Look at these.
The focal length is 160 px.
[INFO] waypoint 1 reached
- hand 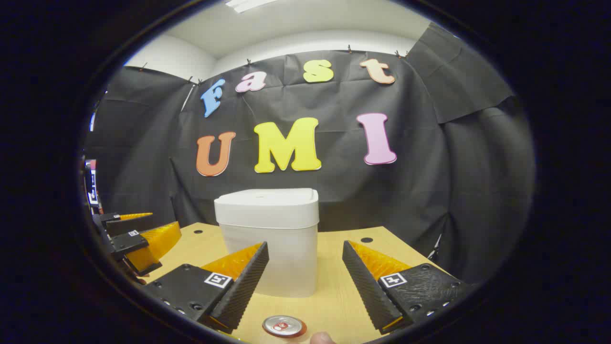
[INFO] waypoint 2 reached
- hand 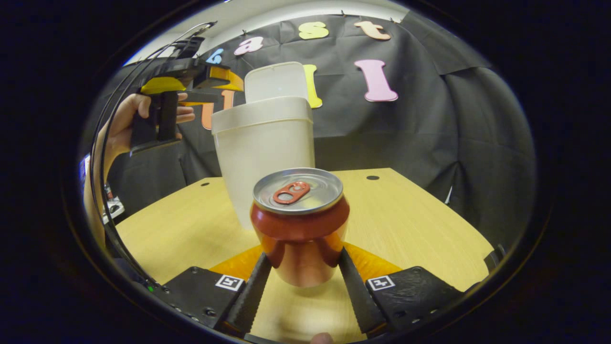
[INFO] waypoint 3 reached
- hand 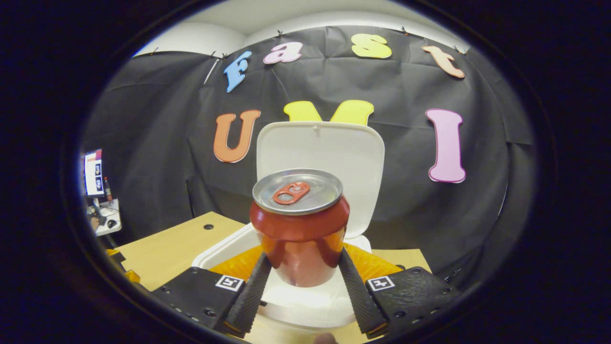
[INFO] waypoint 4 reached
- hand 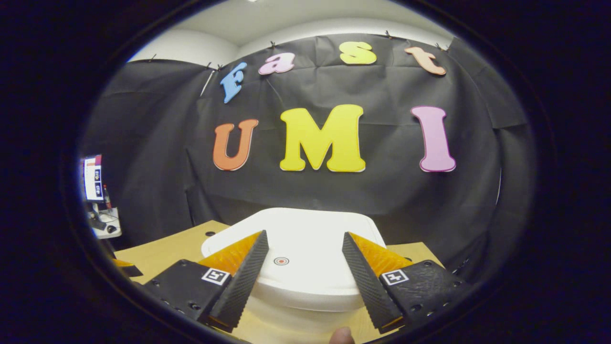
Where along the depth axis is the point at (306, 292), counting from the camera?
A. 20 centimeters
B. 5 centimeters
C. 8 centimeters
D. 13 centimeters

C

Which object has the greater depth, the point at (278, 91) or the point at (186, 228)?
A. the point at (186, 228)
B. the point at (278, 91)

A

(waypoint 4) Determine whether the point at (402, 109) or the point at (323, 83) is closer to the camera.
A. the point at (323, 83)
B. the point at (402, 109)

B

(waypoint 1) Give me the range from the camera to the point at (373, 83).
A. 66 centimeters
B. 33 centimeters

A

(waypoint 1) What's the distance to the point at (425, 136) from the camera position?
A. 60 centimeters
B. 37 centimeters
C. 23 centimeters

A

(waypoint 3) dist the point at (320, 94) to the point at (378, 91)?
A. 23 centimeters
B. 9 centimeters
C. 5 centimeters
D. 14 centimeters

A

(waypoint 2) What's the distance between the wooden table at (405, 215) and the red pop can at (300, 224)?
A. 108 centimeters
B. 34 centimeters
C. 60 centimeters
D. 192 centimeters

B

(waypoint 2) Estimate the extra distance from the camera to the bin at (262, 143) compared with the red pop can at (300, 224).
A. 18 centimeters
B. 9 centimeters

A

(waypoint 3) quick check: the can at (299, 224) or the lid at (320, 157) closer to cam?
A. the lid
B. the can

B

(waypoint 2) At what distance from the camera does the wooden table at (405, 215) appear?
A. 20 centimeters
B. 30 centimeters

B

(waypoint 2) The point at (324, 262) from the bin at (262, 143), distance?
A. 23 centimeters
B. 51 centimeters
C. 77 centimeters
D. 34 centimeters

A

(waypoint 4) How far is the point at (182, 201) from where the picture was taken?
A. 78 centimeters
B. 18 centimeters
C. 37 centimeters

A

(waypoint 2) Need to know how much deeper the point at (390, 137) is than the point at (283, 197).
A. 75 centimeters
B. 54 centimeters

B

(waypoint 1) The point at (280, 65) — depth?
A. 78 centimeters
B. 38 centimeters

A

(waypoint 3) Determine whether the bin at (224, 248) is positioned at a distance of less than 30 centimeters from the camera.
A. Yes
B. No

A

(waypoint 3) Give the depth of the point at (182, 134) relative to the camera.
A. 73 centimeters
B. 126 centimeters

A

